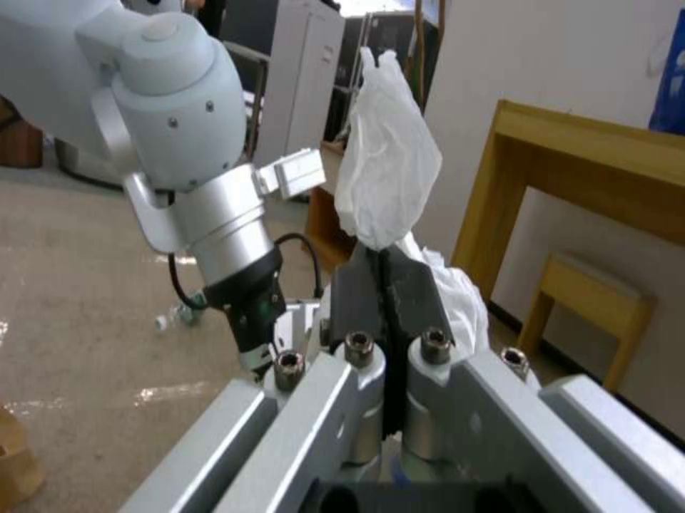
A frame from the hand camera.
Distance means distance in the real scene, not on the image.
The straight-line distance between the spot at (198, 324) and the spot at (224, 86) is 0.9 m.
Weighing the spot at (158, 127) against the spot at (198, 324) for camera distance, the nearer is the spot at (158, 127).
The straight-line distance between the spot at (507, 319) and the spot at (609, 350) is 0.5 m.
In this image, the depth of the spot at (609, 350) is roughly 1.5 m.
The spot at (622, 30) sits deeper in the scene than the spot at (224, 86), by 1.3 m.
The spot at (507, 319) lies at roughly 1.9 m from the camera.
